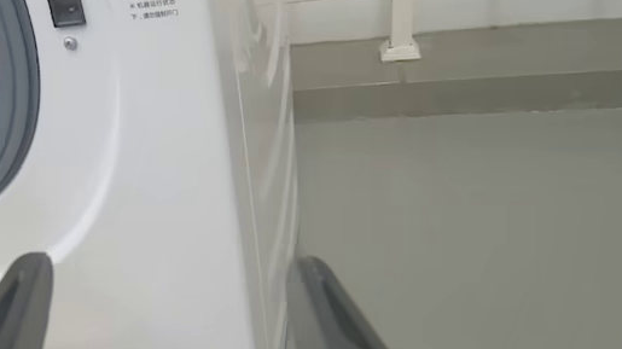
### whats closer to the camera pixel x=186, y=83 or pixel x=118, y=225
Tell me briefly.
That's pixel x=186, y=83.

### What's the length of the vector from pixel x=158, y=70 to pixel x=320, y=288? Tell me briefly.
Estimated: 29.2 cm.

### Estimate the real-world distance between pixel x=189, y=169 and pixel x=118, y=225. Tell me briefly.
It's about 7.7 cm.

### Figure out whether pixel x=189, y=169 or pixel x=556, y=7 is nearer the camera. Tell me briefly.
Pixel x=189, y=169 is nearer the lens.

